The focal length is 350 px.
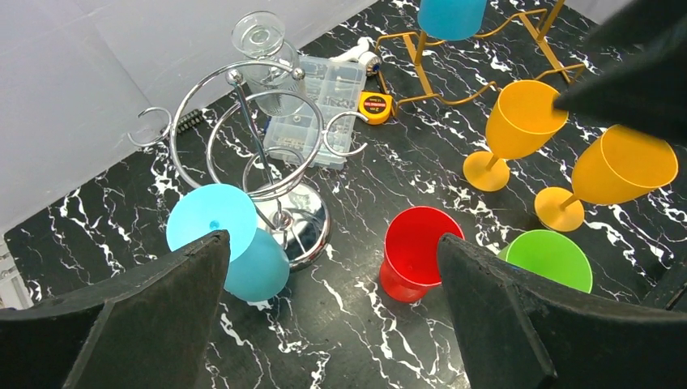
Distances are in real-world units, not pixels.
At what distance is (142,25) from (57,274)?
1.279ft

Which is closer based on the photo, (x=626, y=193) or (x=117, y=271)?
(x=626, y=193)

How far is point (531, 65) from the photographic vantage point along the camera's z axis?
2.184ft

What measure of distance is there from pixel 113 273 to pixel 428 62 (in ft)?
2.149

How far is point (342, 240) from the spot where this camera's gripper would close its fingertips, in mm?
389

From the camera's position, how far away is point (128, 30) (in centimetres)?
46.7

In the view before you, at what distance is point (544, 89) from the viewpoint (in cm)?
44.0

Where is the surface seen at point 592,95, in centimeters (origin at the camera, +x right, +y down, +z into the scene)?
(16.3, -6.5, 22.0)

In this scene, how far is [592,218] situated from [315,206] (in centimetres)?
43.1

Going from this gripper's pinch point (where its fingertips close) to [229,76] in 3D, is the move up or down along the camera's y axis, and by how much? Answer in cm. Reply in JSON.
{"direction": "up", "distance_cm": 11.2}

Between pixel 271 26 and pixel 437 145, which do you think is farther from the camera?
pixel 437 145

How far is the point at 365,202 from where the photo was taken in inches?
22.03

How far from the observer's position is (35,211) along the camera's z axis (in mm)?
565

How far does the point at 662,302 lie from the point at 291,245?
0.533m

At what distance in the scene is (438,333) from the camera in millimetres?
478

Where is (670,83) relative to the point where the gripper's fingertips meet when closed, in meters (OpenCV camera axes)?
(0.181, -0.079, 0.036)

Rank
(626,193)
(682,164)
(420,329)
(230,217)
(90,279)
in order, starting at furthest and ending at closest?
(682,164)
(90,279)
(420,329)
(626,193)
(230,217)

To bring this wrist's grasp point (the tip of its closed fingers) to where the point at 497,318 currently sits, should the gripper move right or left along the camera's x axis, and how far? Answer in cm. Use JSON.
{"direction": "right", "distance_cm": 4.6}

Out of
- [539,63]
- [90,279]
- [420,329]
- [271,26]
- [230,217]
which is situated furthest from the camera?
[539,63]

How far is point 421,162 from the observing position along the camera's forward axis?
0.586 metres

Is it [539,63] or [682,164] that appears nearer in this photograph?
[682,164]

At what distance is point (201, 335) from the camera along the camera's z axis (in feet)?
0.396

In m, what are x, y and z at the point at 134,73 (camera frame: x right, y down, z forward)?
(-0.300, -0.185, 0.514)

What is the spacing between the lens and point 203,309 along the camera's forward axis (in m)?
0.124

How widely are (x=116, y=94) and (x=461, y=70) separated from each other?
1.946 feet

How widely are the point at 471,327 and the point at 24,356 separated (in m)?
0.111

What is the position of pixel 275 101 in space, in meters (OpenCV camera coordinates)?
(-0.074, -0.115, 0.418)
